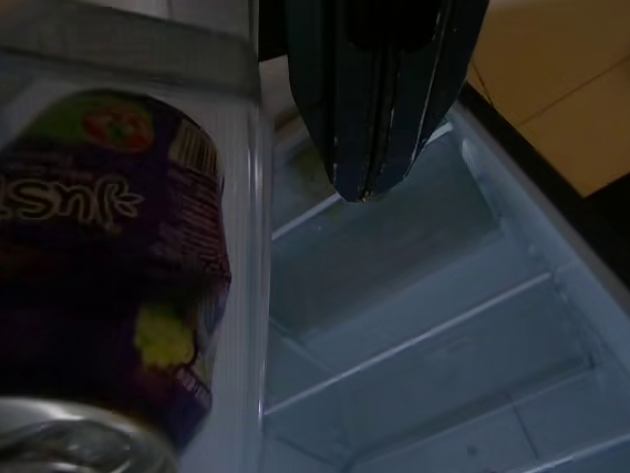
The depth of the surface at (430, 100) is 7.7cm.
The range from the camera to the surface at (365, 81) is 7.1cm.
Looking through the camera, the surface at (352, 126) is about 8.1cm away.
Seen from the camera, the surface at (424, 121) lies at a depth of 8.1cm.
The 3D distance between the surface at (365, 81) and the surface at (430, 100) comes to 1.3cm.
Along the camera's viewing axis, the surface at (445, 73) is 7.2cm out.
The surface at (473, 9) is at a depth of 6.5cm.
